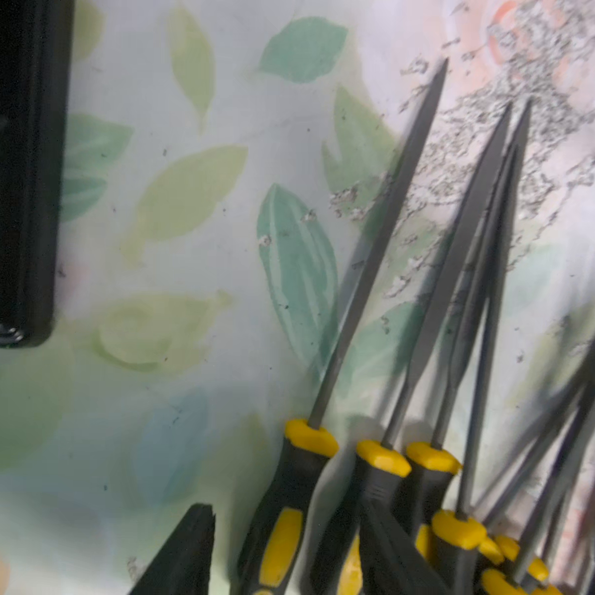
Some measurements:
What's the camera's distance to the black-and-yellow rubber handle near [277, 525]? 4.1 in
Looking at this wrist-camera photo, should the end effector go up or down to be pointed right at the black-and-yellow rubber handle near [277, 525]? Down
